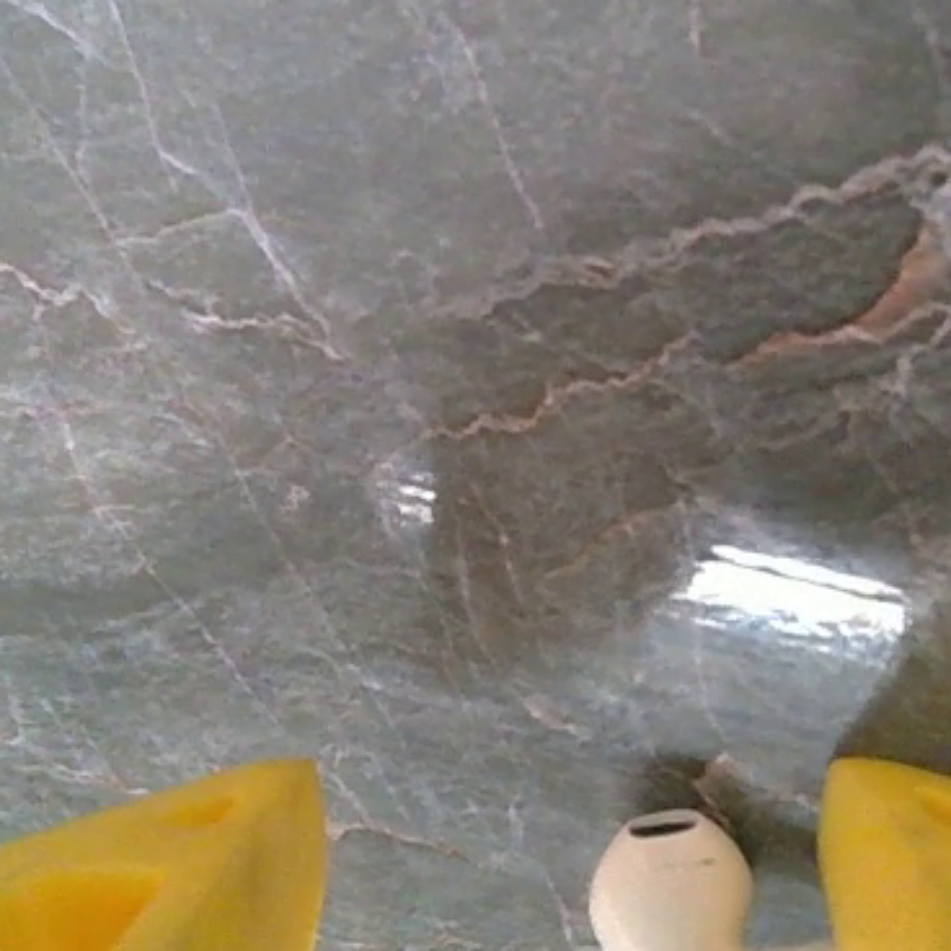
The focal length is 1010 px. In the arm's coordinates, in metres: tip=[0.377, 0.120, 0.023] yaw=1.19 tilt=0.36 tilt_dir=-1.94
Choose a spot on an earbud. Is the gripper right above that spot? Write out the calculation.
Earbud: pixel (673, 879)
Spot straight below the gripper: (600, 754)
Gap right in the image ~ 0.010 m
Gap up in the image ~ -0.006 m
Image right, in the arm's axes = (cos(yaw), sin(yaw)) = (cos(1.19), sin(1.19)) = (0.372, 0.928)
Image up, in the arm's axes = (-sin(yaw), cos(yaw)) = (-0.928, 0.372)
Move = gap right * image right + gap up * image up = 0.010 * (0.372, 0.928) + (-0.006) * (-0.928, 0.372) = (0.009, 0.007) m
Goal = tip + move = (0.377, 0.120) + (0.009, 0.007) = (0.386, 0.127) m
Distance to move = sqrt(0.009**2 + 0.007**2) = 0.011 m
Lined up (within 0.02 m)? 0.011 < 0.02, so yes
